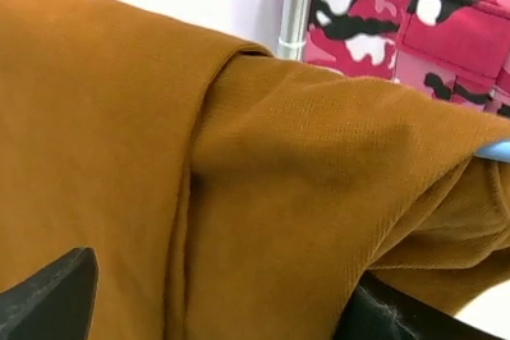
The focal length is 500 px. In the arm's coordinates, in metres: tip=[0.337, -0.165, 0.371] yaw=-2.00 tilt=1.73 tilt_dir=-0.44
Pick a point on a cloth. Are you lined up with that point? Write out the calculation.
Cloth: pixel (165, 207)
Going straight down, the gripper lands at: (200, 259)
Error right in the picture ≈ -0.006 m
Error up in the picture ≈ -0.003 m
Picture right, in the arm's axes = (cos(yaw), sin(yaw)) = (cos(-2.00), sin(-2.00)) = (-0.416, -0.909)
Picture up, in the arm's axes = (-sin(yaw), cos(yaw)) = (0.909, -0.416)
Move = error right × picture right + error up × picture up = -0.006 × (-0.416, -0.909) + (-0.003) × (0.909, -0.416) = (0.000, 0.007) m
New position = tip + move = (0.337, -0.165) + (0.000, 0.007) = (0.337, -0.158) m
Length of the move = √(0.000² + 0.007²) = 0.007 m
Lined up (within 0.02 m)? 0.007 < 0.02, so yes
